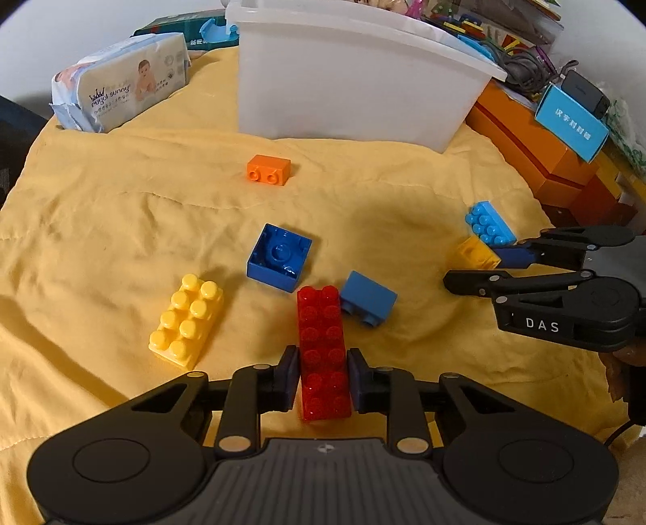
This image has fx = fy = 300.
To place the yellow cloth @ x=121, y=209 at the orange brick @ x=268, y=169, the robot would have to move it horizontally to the right in the image.
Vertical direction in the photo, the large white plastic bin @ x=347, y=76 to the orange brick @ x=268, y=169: down.
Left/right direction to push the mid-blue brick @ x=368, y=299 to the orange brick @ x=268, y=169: left.
